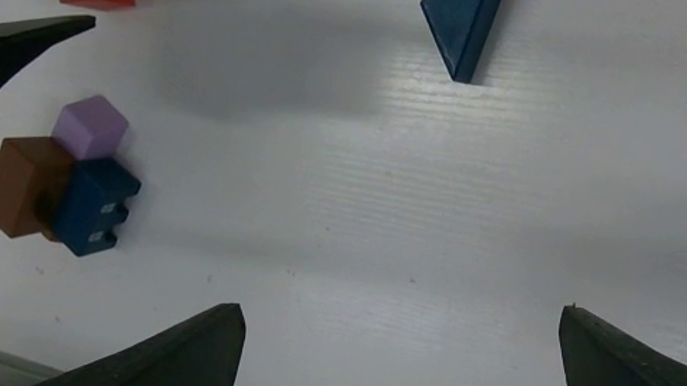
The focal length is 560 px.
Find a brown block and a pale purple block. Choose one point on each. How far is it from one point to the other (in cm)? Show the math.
Brown block: at (32, 171), depth ≈ 33.5 cm
Pale purple block: at (89, 130), depth ≈ 35.3 cm
Difference in the image plane ≈ 3.7 cm
Depth difference = 35.3 − 33.5 = 1.8 cm
Straight-line distance = √(difference in the image plane² + depth difference²) = √(3.7² + 1.8²) = 4.1 cm
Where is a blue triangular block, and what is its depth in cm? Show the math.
Pixel: (459, 12)
Edge pixels: (425, 0), (492, 25)
Apparent span = √((492 − 425)² + (25 − 0)²) = 72 px
True span ≈ 3.5 cm
Distance = focal length × true span / apparent span = 560 × 3.5 / 72 = 27.2 cm
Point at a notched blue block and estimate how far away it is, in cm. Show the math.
Pixel: (91, 208)
Edge pixels: (74, 252), (113, 161)
Apparent span = √((113 − 74)² + (252 − 161)²) = 99 px
True span ≈ 6.7 cm
Distance = focal length × true span / apparent span = 560 × 6.7 / 99 = 37.9 cm
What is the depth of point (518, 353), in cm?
31.5
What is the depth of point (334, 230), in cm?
33.6
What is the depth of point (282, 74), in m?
0.32
